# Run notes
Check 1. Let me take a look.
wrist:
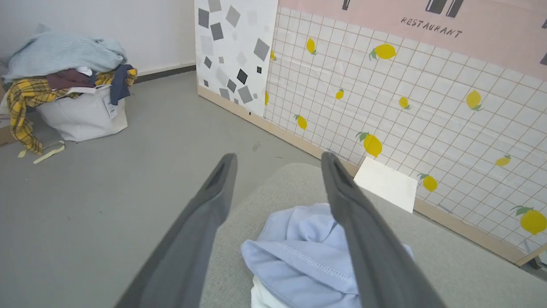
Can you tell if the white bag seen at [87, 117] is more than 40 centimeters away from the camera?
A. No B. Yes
B
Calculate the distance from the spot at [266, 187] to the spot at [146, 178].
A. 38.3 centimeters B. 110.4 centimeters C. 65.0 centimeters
C
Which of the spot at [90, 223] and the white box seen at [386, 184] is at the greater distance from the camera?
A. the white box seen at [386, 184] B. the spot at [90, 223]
A
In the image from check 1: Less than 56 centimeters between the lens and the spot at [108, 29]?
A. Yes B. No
B
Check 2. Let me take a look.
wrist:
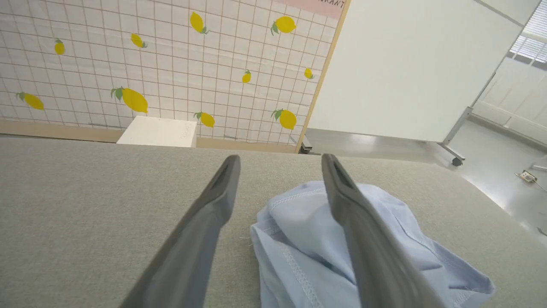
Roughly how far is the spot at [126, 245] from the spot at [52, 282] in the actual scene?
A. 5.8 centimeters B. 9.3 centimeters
A
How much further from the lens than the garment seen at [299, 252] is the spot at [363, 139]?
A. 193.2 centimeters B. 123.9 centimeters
B
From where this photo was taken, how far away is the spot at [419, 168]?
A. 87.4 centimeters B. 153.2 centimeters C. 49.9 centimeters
C
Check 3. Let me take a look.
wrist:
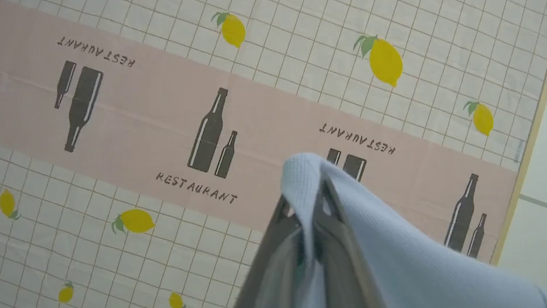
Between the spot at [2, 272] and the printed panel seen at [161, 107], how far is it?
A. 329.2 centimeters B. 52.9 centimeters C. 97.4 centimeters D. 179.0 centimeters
B
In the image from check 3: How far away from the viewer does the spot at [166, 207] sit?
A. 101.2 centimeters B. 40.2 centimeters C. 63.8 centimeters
C
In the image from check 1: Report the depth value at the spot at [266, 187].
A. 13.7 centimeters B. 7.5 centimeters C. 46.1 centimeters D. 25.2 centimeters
C
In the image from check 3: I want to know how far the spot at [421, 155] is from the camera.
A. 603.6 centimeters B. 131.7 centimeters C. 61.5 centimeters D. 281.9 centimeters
C
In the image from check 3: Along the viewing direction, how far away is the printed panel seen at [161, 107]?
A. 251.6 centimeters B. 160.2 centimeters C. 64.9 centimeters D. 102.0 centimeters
C
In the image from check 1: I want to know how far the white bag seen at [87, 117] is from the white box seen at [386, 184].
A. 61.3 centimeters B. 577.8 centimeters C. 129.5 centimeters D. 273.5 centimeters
C
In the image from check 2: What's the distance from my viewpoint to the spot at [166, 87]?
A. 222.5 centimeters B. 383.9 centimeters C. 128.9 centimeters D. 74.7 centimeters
D
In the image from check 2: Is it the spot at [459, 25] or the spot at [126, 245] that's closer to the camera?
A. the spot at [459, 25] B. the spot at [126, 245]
B
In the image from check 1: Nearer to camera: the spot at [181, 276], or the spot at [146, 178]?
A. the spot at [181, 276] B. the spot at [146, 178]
A
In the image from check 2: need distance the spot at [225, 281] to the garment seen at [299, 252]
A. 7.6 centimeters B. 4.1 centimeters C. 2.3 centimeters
A
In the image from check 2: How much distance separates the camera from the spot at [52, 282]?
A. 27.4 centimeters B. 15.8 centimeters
B
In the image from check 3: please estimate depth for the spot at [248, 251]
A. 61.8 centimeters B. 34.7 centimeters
A
